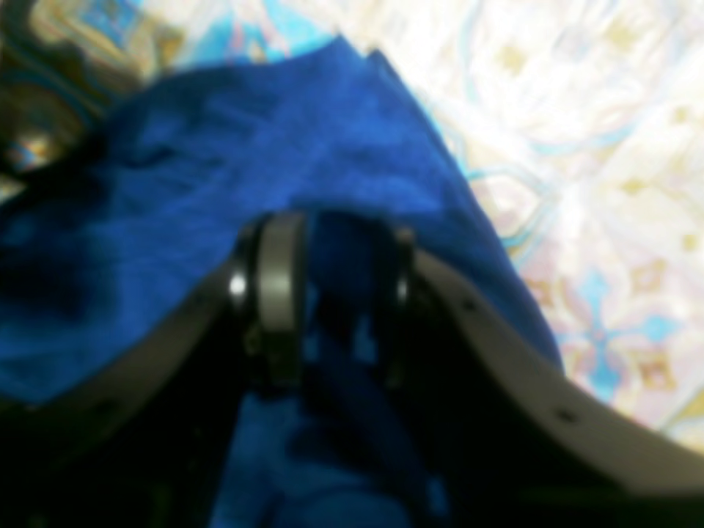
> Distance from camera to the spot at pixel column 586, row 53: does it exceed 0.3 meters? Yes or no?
No.
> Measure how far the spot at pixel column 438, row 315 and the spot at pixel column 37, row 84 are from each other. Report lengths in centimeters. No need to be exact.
22 centimeters.
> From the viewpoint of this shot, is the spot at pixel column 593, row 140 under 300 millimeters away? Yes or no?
Yes.
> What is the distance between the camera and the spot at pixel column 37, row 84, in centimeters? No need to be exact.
19 centimeters.
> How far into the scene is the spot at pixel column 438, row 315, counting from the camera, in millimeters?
85 millimeters.
